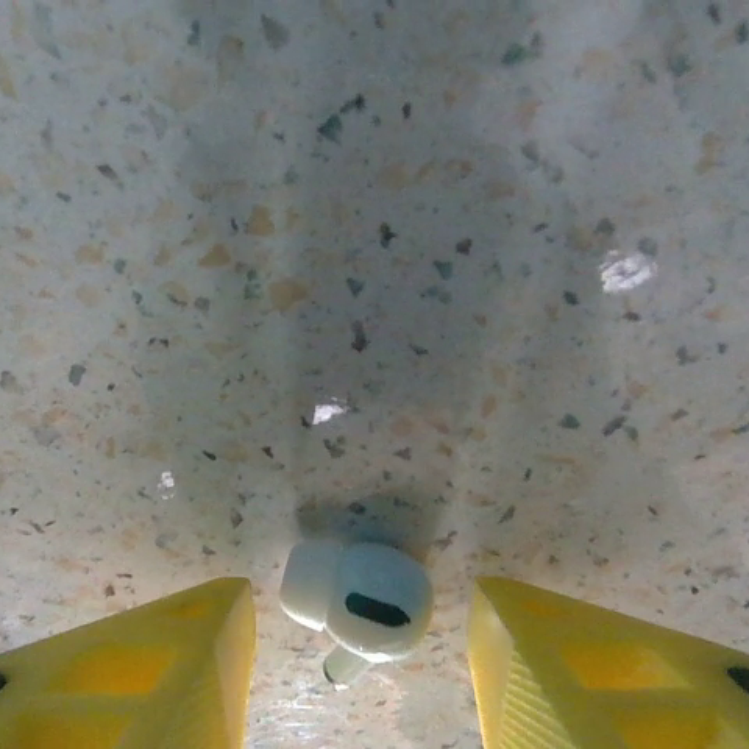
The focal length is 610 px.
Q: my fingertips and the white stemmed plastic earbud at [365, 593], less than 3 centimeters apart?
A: Yep.
